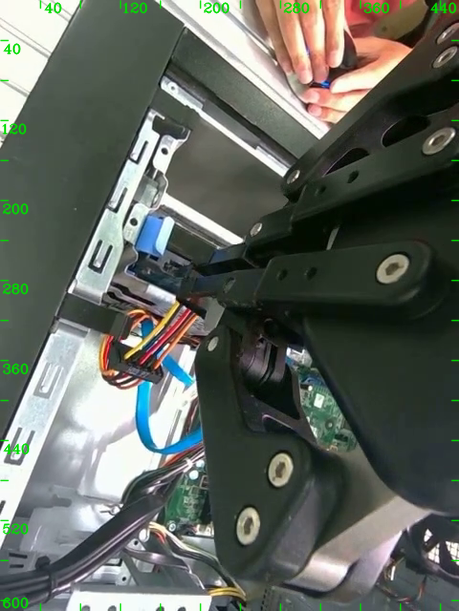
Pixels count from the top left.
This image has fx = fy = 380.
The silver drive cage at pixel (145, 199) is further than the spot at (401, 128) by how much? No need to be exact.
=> 68mm.
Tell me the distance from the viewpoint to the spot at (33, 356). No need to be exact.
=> 124mm.
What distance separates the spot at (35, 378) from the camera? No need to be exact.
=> 125mm.
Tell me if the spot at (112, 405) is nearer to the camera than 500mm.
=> Yes.
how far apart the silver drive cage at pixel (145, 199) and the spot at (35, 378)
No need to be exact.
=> 86mm.
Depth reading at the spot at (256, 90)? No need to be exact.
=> 174mm.
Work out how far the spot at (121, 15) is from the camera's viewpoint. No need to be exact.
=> 144mm.
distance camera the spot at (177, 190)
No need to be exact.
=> 280mm.
